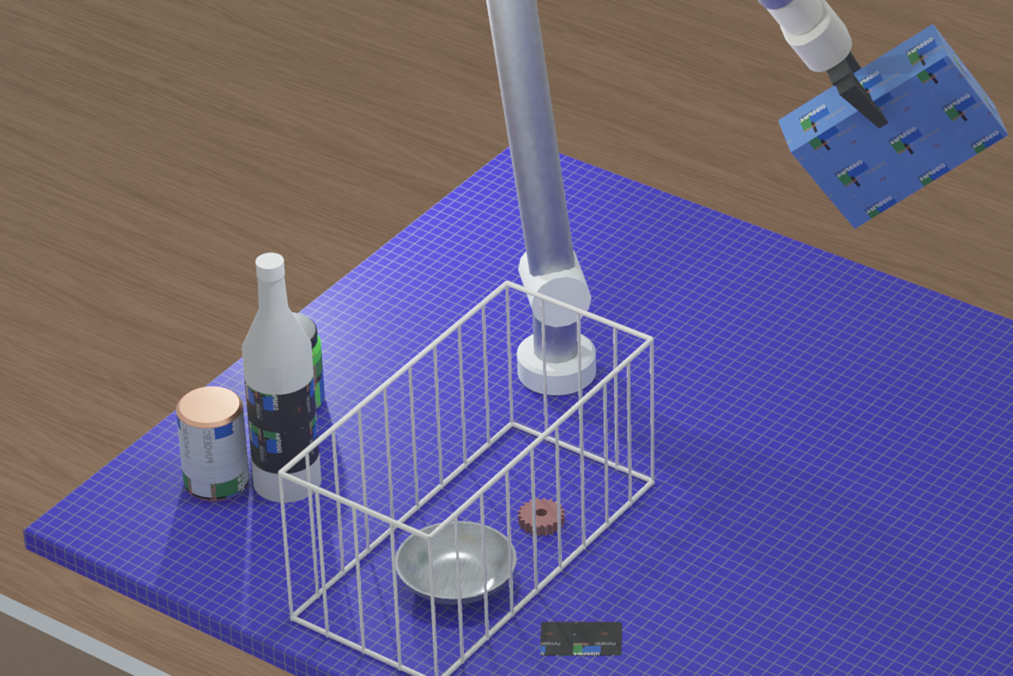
the box at column 912, row 137 → the can at column 213, row 443 length (metres):
0.9
farther from lens, the box at column 912, row 137 or pixel column 233, row 358:
pixel column 233, row 358
the card at column 581, row 638 distance from viewpoint (metres):
4.0
spatial distance the card at column 581, row 638 to the bottle at column 279, row 389 (metres):
0.4
the bottle at column 279, row 389 vs pixel column 768, row 24 farther:
pixel column 768, row 24
pixel column 296, row 446–pixel column 191, row 66 distance (metres):
2.3
